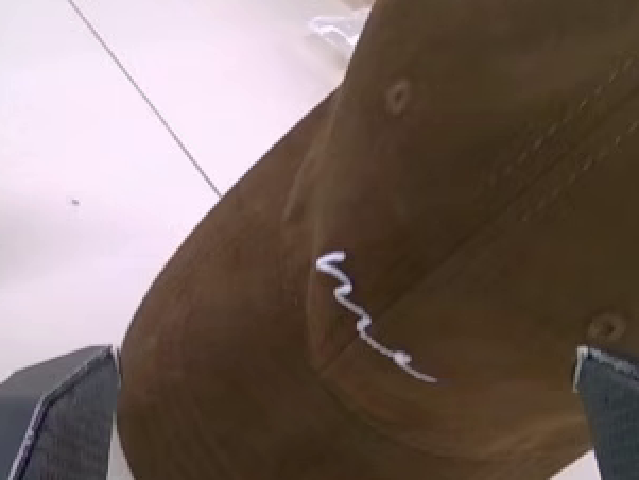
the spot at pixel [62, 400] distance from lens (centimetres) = 8
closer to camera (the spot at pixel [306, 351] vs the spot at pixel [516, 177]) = spot at pixel [516, 177]
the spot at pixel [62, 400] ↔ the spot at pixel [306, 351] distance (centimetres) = 15
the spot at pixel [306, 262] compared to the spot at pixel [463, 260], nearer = spot at pixel [463, 260]
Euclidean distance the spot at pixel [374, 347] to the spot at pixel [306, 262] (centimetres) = 4
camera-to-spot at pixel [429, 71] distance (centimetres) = 18
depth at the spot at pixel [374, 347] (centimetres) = 20
